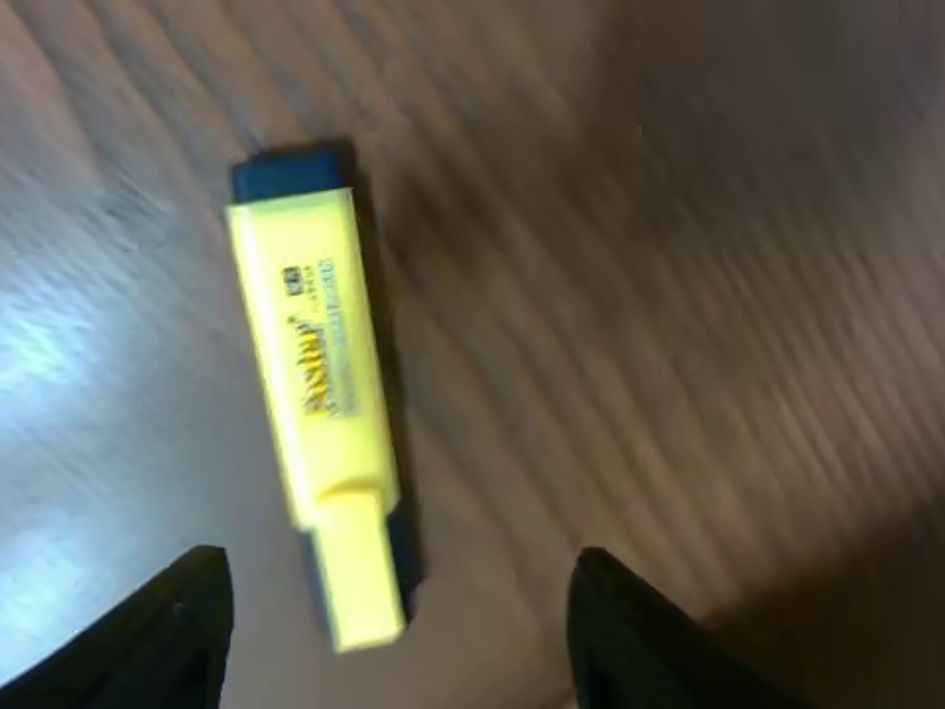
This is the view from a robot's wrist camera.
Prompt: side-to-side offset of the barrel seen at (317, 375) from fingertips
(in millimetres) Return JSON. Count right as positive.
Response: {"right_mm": -16}

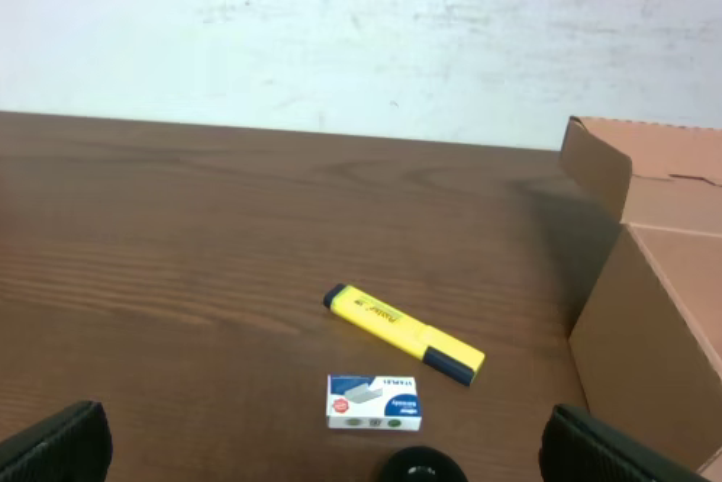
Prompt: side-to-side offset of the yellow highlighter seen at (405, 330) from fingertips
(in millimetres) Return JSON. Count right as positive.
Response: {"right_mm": 56}

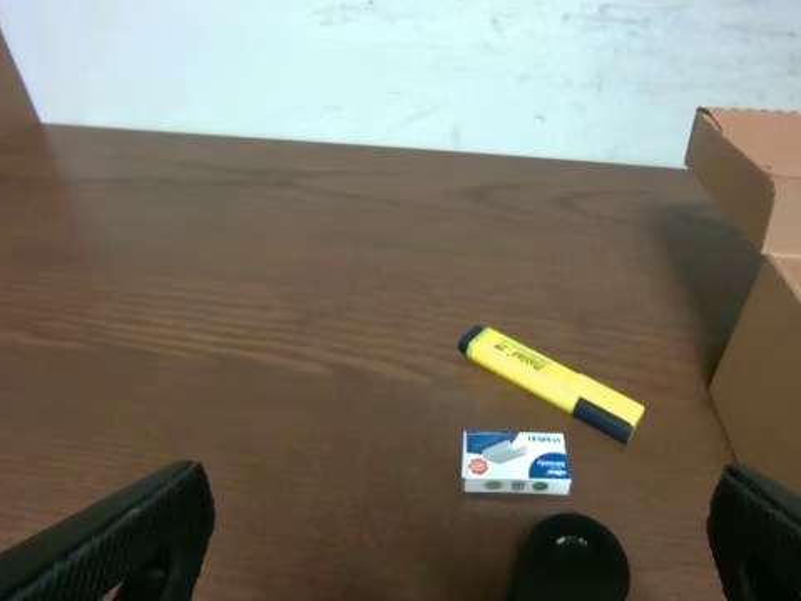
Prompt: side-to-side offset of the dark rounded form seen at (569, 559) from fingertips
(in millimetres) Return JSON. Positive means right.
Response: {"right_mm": 48}

